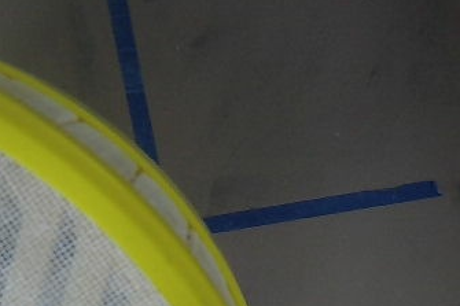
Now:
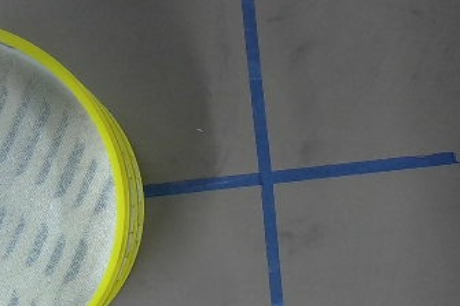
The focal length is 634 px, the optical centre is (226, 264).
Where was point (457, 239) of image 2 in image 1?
[440, 298]
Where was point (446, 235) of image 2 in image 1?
[424, 294]
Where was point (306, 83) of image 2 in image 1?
[212, 92]
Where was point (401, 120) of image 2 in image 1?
[356, 138]
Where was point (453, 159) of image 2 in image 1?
[434, 191]
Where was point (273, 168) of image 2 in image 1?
hidden
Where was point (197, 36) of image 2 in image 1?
[39, 32]
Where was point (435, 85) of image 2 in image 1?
[407, 84]
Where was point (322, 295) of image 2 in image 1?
out of view
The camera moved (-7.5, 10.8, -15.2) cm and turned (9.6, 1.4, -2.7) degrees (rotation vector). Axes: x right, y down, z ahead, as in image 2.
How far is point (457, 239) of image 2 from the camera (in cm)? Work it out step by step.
Match in image 1: (440, 298)
Lens distortion: small
With the camera's turn undone = (440, 298) rotated by (-9.6, -1.4, 2.7) degrees = (424, 416)
Parallax in y = 416 - 239 = 177 px
Pixels from centre = 416 - 264 = 152 px
Depth = (focal length * move down - pixels from centre * move ahead) / parallax = (634 * 10.8 - 152 * (-15.2)) / 177 = (6847.2 - (-2310.4)) / 177 = 9157.6 / 177 = 51.7 cm
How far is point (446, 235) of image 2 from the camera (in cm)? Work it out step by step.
Match in image 1: (424, 294)
Lens distortion: small
With the camera's turn undone = (424, 294) rotated by (-9.6, -1.4, 2.7) degrees = (407, 411)
Parallax in y = 411 - 235 = 176 px
Pixels from centre = 411 - 264 = 147 px
Depth = (focal length * move down - pixels from centre * move ahead) / parallax = (634 * 10.8 - 147 * (-15.2)) / 176 = (6847.2 - (-2234.4)) / 176 = 9081.6 / 176 = 51.6 cm
